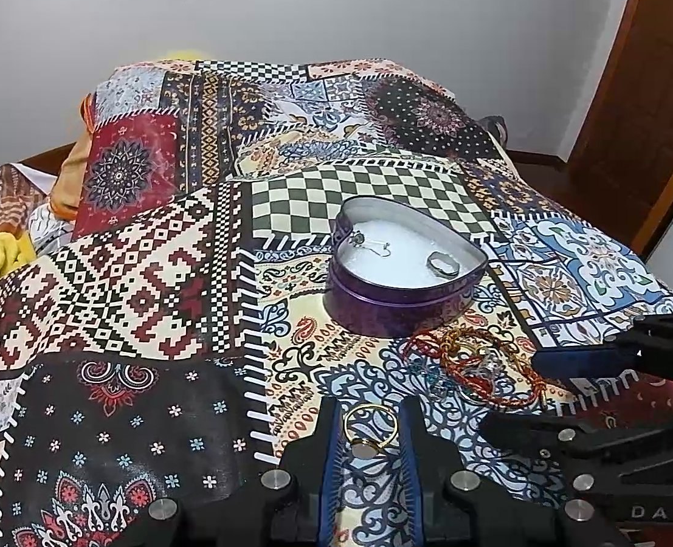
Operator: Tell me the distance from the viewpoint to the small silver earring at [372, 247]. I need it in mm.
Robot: ~232 millimetres
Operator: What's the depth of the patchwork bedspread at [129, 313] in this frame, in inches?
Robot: ~8.1 inches
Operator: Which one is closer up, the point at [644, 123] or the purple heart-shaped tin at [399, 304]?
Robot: the purple heart-shaped tin at [399, 304]
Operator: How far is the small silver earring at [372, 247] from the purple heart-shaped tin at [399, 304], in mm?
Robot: ~57 millimetres
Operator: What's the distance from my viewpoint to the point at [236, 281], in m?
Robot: ~0.229 metres
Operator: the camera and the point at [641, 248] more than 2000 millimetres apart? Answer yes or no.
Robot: no
